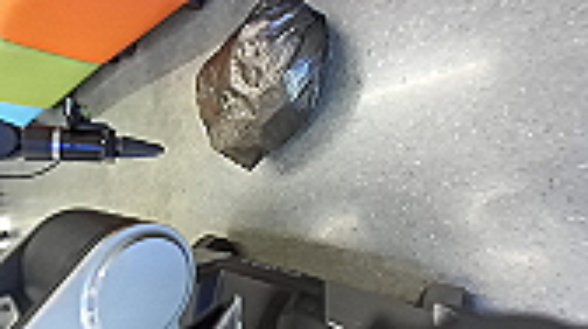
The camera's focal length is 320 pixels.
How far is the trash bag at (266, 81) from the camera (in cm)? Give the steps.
Actual size: about 23.2 cm
Opposite edges: (226, 45), (307, 117)
Size in the image = sqrt((307 - 226)^2 + (117 - 45)^2) = 108 px
Distance = focal length * actual size / size in the image = 320 * 23.2 / 108 = 68.7 cm
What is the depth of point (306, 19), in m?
0.625
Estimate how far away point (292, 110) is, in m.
0.659
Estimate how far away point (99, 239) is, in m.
0.281
